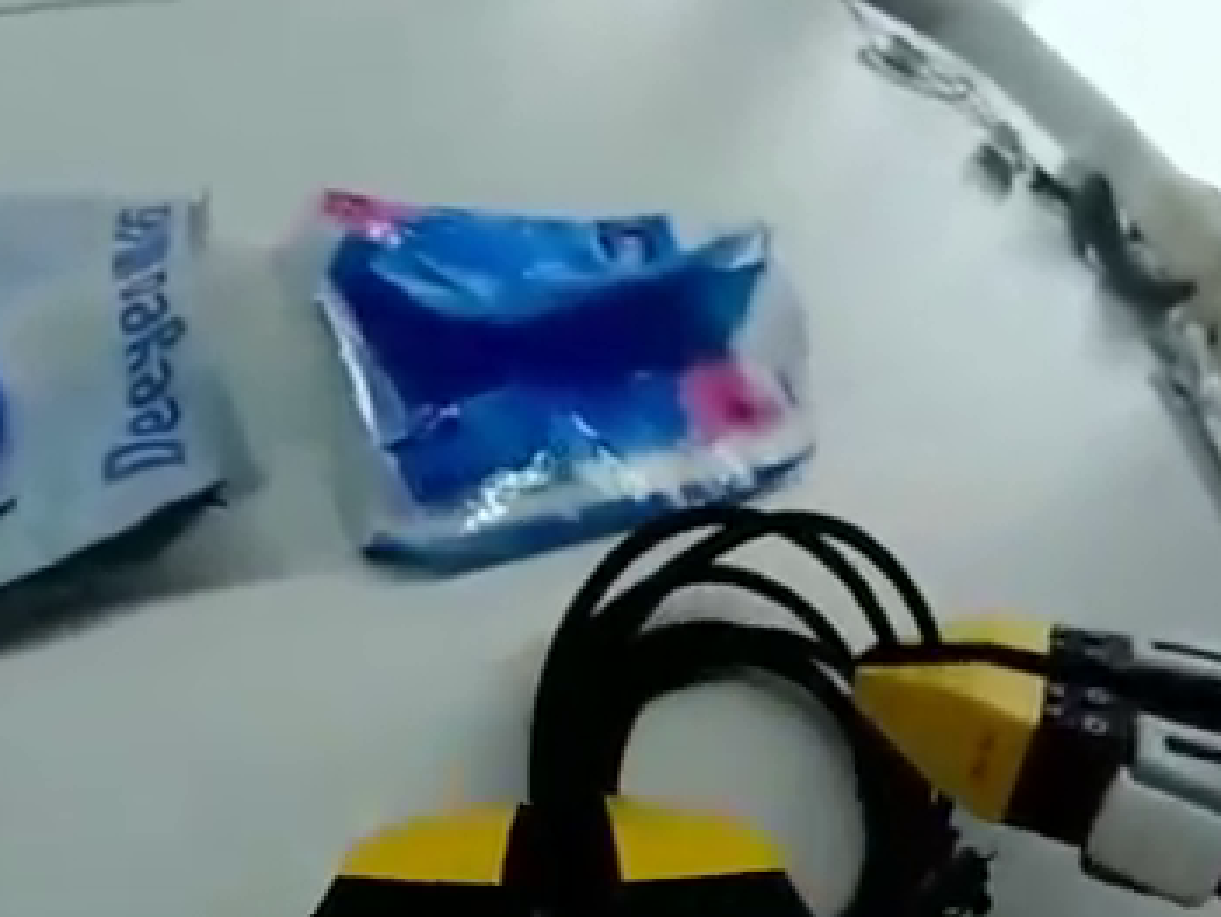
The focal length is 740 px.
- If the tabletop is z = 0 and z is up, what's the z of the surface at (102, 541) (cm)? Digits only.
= 1.8
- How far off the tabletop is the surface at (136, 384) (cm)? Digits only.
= 1.6
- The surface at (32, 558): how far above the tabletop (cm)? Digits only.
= 1.6
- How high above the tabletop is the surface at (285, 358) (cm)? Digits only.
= 0.0
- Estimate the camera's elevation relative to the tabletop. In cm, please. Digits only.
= 13.8
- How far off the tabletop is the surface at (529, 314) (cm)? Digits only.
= 2.6
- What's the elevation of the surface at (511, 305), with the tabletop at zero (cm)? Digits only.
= 2.7
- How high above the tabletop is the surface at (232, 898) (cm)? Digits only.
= 0.0
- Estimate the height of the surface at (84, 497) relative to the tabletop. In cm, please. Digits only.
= 1.6
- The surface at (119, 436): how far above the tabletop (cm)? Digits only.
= 1.6
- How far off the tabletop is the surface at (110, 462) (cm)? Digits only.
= 1.6
